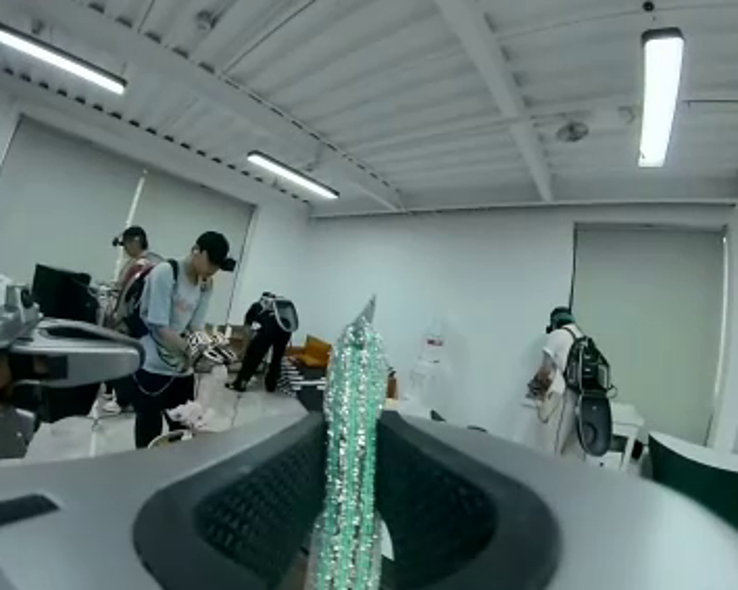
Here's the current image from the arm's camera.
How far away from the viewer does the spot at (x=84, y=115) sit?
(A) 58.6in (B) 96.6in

(B)

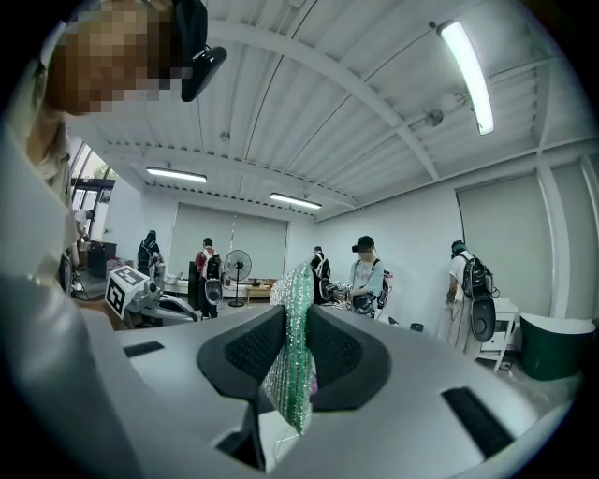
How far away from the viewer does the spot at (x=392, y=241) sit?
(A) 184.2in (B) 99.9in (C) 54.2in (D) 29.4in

(B)

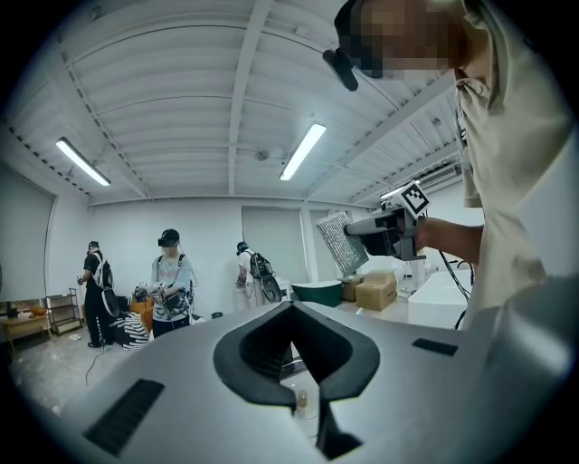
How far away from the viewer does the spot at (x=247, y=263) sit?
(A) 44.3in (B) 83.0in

(B)

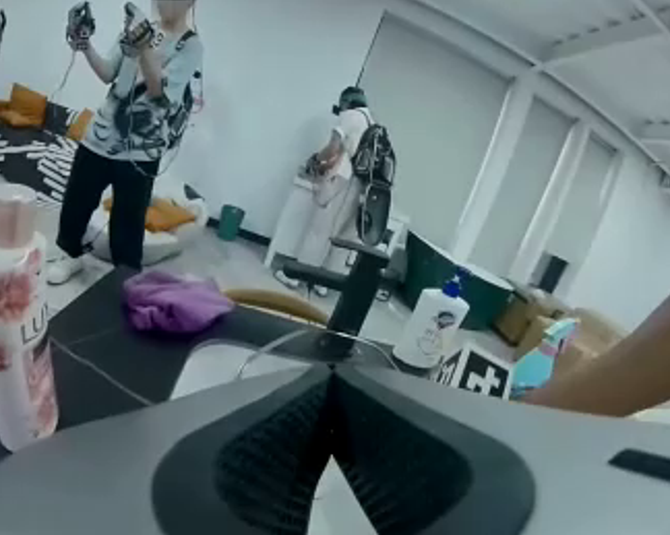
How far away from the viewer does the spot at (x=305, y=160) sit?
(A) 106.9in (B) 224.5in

(A)

